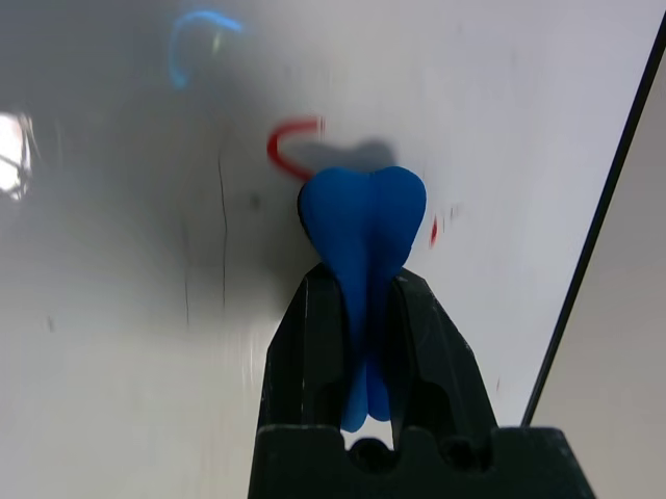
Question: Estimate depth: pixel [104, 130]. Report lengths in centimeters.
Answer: 10.6cm.

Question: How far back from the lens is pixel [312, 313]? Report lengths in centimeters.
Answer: 9.4cm.

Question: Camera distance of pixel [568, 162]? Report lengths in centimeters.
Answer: 14.3cm.

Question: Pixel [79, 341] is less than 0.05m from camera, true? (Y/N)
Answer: N.

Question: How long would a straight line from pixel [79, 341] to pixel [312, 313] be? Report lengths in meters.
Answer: 0.076m.

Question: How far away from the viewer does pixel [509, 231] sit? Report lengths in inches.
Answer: 5.7in.

